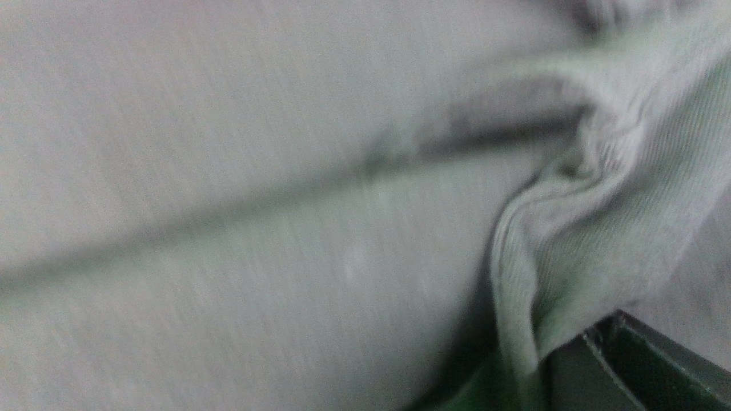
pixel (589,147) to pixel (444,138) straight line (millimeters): 32
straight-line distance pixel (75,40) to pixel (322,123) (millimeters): 53
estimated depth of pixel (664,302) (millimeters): 123
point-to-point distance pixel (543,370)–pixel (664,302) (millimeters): 47
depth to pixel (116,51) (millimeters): 108
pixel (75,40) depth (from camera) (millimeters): 107
